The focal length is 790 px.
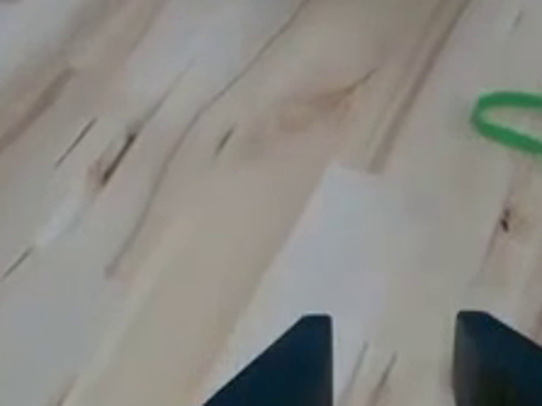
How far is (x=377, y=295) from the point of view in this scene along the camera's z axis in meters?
0.283

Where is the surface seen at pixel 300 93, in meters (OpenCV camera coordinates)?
(0.013, -0.048, 0.346)

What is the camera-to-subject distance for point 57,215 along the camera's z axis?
0.314 metres

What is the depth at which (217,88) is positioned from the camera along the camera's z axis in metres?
0.351

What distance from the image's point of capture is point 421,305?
0.279m

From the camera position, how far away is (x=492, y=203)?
0.304 metres

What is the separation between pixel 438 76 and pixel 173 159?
12.3 centimetres

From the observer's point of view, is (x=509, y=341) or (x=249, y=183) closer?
(x=509, y=341)

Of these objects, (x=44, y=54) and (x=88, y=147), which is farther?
(x=44, y=54)

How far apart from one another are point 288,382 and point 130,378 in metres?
0.198

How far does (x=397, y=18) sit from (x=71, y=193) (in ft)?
0.560

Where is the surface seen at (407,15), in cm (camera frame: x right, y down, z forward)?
(6.5, -8.9, 37.3)

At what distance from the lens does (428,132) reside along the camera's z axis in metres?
0.328

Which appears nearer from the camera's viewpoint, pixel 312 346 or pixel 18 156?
pixel 312 346

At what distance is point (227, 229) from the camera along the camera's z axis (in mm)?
305

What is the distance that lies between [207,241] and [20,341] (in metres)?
0.075

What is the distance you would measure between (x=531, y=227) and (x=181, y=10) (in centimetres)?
19.6

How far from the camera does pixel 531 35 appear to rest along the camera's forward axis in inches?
14.24

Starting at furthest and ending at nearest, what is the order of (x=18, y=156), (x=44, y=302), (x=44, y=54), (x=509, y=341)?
(x=44, y=54) > (x=18, y=156) > (x=44, y=302) > (x=509, y=341)

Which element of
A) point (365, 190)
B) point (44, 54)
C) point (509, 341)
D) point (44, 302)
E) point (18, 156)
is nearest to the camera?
point (509, 341)

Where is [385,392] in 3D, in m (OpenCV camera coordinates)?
(0.038, 0.063, 0.260)

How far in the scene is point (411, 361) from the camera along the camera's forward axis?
266mm

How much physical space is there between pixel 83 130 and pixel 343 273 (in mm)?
130
